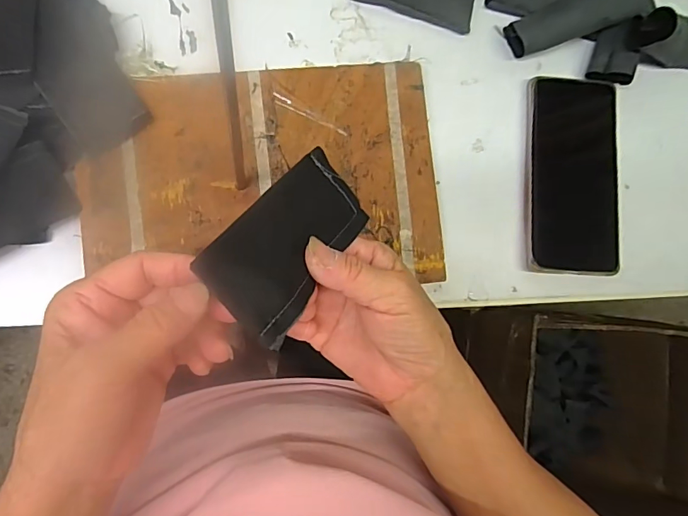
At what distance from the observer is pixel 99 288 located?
0.617 ft

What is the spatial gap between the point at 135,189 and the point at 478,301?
28.4cm

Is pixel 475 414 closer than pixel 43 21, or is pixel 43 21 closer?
pixel 475 414

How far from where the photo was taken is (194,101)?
333 mm

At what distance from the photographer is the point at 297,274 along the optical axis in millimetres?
225

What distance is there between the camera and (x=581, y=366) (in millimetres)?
965

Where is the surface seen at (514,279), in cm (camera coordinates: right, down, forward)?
(13.6, 1.8, 39.1)

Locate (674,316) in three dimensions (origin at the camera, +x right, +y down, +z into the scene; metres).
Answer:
(0.813, 0.147, 1.251)

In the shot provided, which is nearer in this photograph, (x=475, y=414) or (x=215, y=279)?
(x=215, y=279)

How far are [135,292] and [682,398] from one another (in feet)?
3.113

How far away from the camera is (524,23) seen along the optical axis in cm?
39.2

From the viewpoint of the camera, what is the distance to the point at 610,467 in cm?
95.9

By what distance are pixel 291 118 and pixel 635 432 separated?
0.929 metres

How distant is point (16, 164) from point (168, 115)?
0.362 feet

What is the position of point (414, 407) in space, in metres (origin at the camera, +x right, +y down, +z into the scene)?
(0.038, 0.085, 0.264)

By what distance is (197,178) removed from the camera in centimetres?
32.9

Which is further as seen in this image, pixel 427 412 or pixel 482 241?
pixel 482 241

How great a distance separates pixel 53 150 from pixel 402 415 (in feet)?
0.969

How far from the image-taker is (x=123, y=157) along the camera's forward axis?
31.6cm

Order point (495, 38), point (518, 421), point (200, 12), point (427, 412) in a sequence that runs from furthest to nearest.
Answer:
1. point (518, 421)
2. point (495, 38)
3. point (200, 12)
4. point (427, 412)

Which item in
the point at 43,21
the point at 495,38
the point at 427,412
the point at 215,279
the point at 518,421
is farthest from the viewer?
the point at 518,421

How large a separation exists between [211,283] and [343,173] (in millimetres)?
184

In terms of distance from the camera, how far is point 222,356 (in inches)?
8.08
